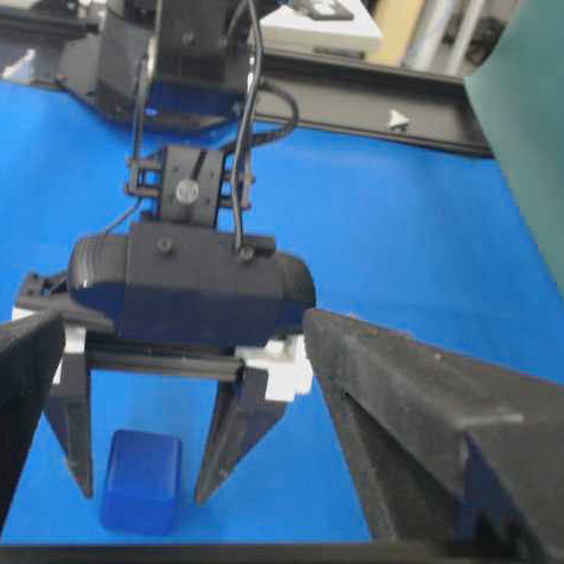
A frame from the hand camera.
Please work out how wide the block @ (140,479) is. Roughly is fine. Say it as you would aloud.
Four centimetres.

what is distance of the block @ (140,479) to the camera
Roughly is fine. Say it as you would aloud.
Forty centimetres.

